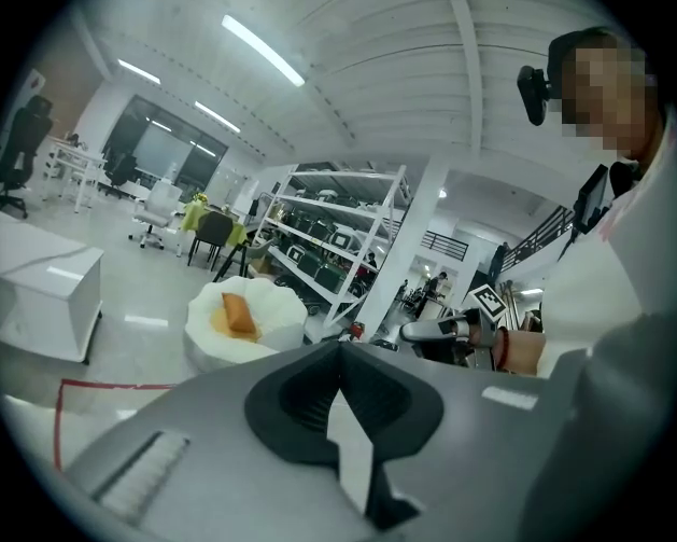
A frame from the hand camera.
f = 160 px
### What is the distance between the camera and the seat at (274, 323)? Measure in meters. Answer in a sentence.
In this image, the depth of the seat at (274, 323) is roughly 1.104 m.

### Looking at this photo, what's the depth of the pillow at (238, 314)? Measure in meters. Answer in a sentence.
The image puts the pillow at (238, 314) at a depth of 0.959 m.

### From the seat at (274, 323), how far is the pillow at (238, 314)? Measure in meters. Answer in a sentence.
The distance from the seat at (274, 323) to the pillow at (238, 314) is 0.266 m.

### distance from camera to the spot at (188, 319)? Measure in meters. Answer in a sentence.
From the viewpoint of this photo, the spot at (188, 319) is 0.799 m away.

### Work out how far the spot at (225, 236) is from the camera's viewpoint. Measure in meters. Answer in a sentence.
The spot at (225, 236) lies at roughly 1.816 m from the camera.

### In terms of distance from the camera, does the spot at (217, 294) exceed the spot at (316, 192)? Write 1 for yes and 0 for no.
0

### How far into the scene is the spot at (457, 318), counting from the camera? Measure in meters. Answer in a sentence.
The spot at (457, 318) sits 0.224 m from the camera.

